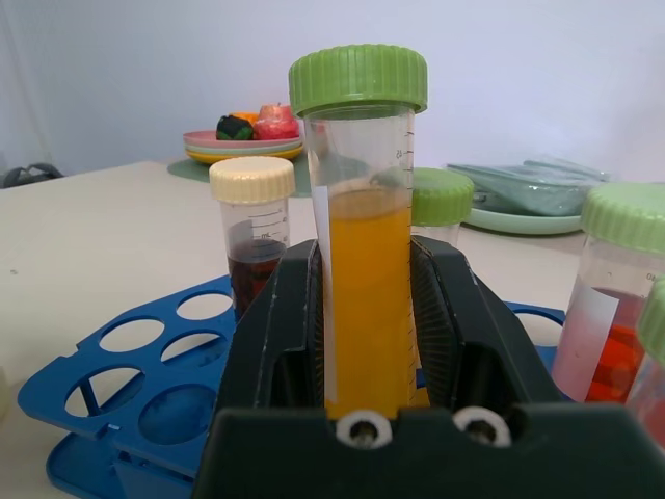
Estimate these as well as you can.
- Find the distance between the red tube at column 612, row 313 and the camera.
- Around 0.136 metres.
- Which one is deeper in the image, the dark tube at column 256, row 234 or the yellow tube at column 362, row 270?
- The dark tube.
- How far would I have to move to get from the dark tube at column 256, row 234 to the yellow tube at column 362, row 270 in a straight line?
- Around 0.083 metres.
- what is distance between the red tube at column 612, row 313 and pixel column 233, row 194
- Around 0.140 metres.
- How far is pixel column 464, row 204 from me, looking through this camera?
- Around 0.130 metres.
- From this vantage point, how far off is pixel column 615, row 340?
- Around 0.137 metres.
